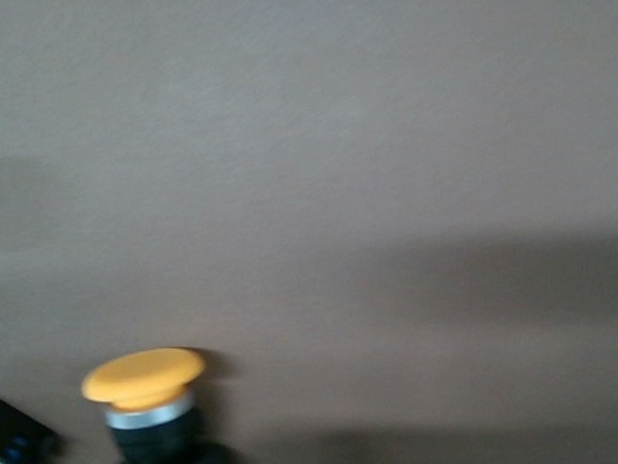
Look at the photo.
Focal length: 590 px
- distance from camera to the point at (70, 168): 8.9 in
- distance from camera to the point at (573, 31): 7.2 in
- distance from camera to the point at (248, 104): 8.2 in
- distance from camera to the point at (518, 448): 7.8 in
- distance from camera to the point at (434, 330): 7.9 in
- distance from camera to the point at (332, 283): 8.2 in
